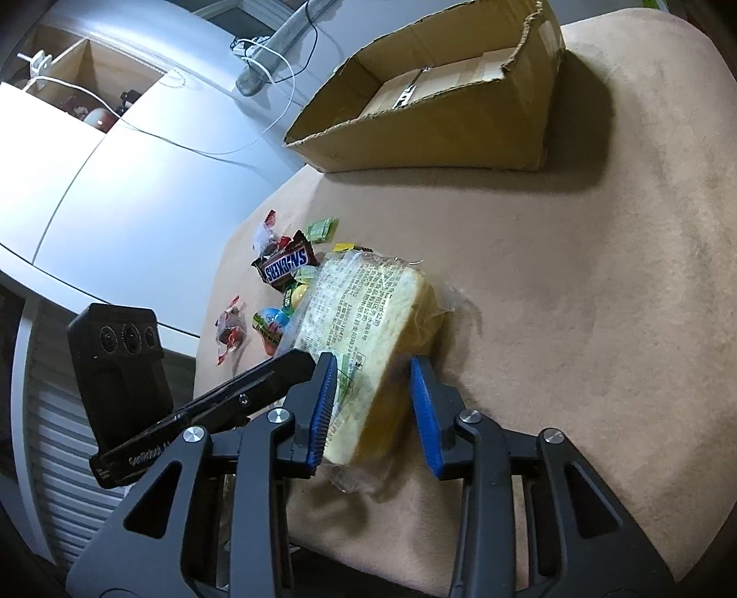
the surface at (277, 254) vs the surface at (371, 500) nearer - The surface at (371, 500)
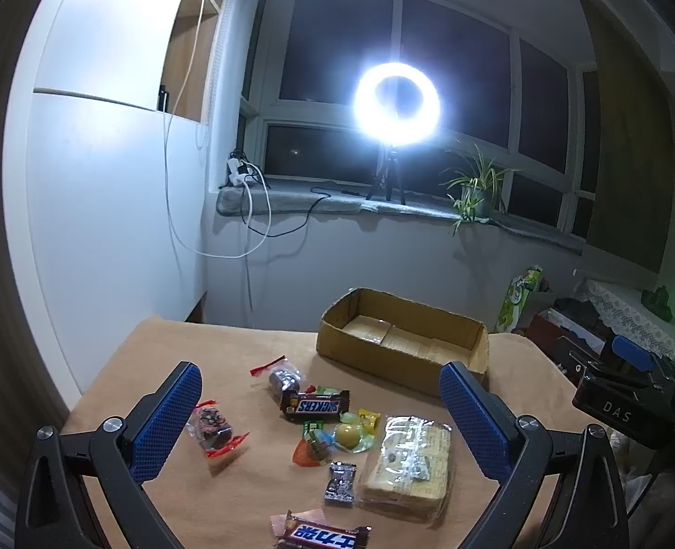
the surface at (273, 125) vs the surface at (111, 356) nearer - The surface at (111, 356)
